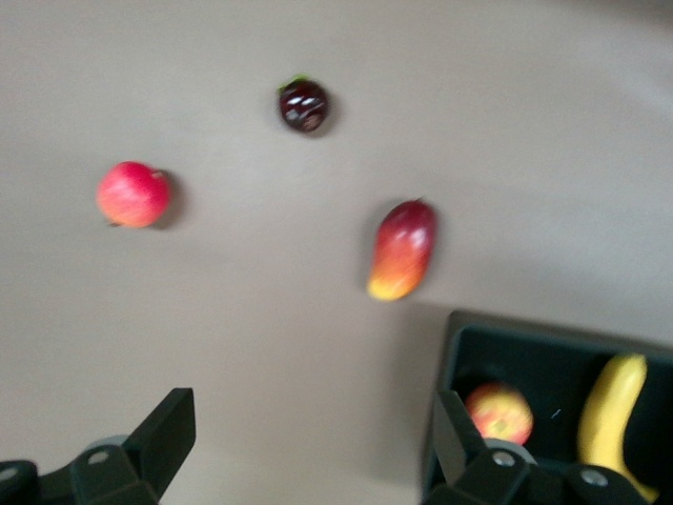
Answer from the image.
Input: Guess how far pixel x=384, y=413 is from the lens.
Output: 533 mm.
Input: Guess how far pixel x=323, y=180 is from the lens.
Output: 508 mm.
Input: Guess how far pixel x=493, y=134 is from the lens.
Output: 478 mm.
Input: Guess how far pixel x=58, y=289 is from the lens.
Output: 571 mm.
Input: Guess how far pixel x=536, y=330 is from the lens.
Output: 480 mm.
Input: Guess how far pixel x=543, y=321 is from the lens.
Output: 496 mm.
